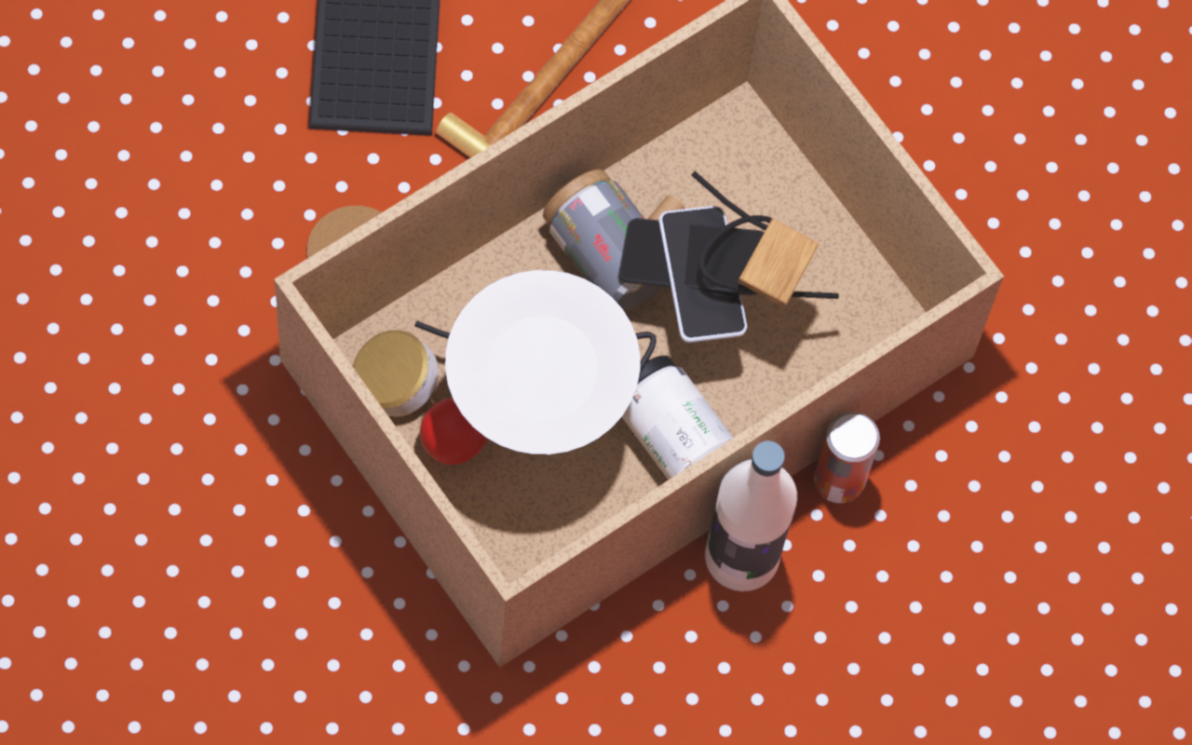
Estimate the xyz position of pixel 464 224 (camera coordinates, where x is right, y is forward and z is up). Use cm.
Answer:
(-13.5, 400.0, 15.1)

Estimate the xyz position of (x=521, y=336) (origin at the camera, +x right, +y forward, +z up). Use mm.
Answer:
(-75, 3906, 36)

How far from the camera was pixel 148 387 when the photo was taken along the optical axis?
401.9cm

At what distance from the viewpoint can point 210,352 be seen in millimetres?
4036

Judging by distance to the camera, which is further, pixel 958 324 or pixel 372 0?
pixel 372 0

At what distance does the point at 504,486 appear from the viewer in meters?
3.996

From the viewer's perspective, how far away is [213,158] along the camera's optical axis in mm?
4115

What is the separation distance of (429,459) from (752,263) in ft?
1.286

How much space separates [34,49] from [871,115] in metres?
0.905

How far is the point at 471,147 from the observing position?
4.107 m

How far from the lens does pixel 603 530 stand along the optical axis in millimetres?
3755

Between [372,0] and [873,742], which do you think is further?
[372,0]

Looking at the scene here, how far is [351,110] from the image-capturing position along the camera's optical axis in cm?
412.4

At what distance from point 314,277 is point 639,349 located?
38.6 centimetres

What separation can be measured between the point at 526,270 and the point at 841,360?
1.121ft

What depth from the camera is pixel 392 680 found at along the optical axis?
391.9 centimetres
